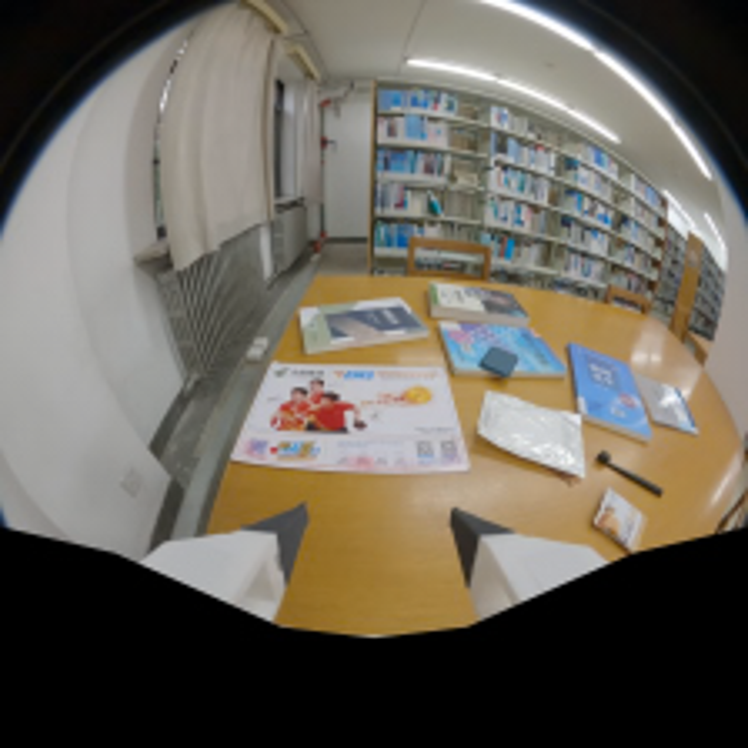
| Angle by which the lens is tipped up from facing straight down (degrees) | 52 deg |
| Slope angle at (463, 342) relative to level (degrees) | 3 deg |
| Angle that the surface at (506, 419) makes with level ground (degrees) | 4 deg |
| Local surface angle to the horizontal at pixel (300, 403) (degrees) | 2 deg |
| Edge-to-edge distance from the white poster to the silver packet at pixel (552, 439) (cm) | 2.0 cm |
